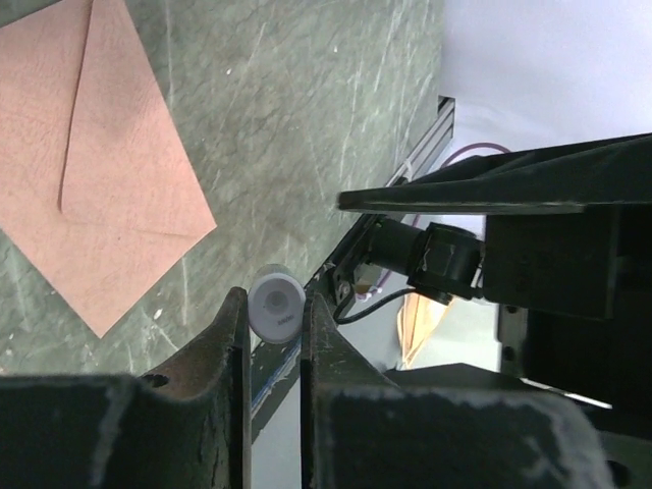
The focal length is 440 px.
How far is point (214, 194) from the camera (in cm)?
31.9
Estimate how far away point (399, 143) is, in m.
0.576
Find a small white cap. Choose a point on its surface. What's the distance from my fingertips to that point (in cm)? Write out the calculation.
Where the fingertips would meet: at (283, 299), depth ≈ 14.9 cm
Small white cap: at (276, 294), depth ≈ 13.0 cm
Forward = object depth − fingertip depth = 13.0 − 14.9 = -1.9 cm
Right of the fingertips ≈ -0.1 cm
Down from the fingertips ≈ -0.3 cm
Straight-line distance = √(forward² + right² + down²) = √((-1.9)² + (-0.1)² + (-0.3)²) = 1.9 cm
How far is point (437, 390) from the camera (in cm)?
3.4
